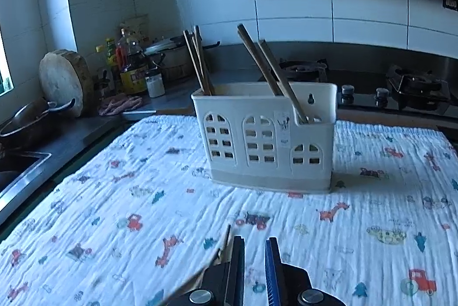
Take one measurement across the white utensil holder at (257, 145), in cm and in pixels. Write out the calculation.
Physical span ≈ 18.6 cm
Edges: (201, 136), (333, 137)
Span in pixels = sqrt((333 - 201)^2 + (137 - 136)^2) = 132 px
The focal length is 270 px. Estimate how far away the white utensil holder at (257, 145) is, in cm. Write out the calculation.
Depth = focal length * physical span / span in pixels = 270 * 18.6 / 132 = 38.0 cm
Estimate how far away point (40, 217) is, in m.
0.381
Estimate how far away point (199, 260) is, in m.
0.300
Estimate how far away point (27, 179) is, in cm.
56.0
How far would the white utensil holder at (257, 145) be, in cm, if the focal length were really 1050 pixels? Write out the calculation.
Depth = focal length * physical span / span in pixels = 1050 * 18.6 / 132 = 148.0 cm
